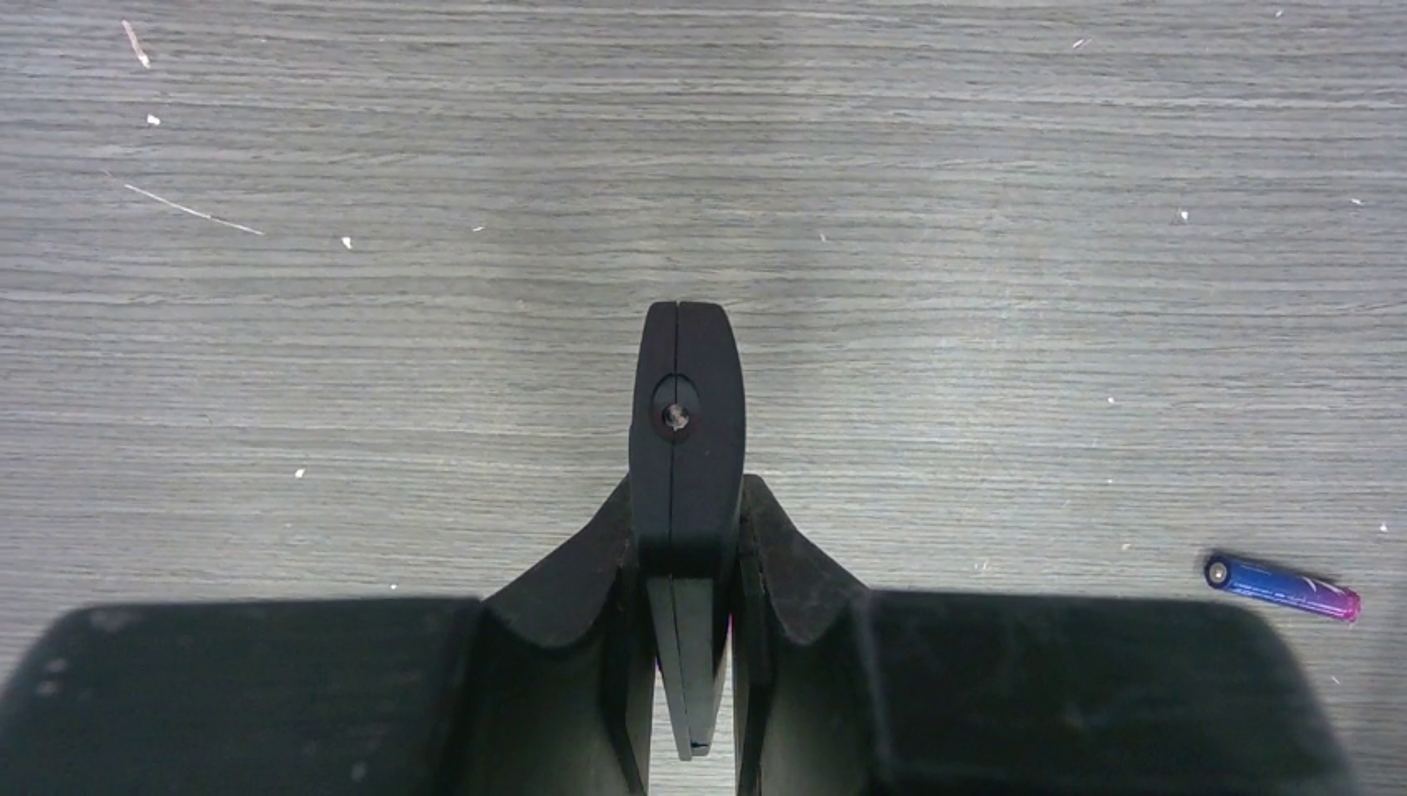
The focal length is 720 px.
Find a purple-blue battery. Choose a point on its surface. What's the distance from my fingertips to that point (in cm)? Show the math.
Where the fingertips would meet: at (688, 488), depth ≈ 14.9 cm
Purple-blue battery: at (1238, 576), depth ≈ 21.3 cm
Ahead = object depth − fingertip depth = 21.3 − 14.9 = 6.4 cm
Right of the fingertips ≈ 16.4 cm
Down from the fingertips ≈ 3.5 cm
Straight-line distance = √(ahead² + right² + down²) = √(6.4² + 16.4² + 3.5²) = 17.9 cm
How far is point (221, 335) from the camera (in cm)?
20.3
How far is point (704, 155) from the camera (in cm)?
18.6
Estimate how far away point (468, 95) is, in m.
0.183
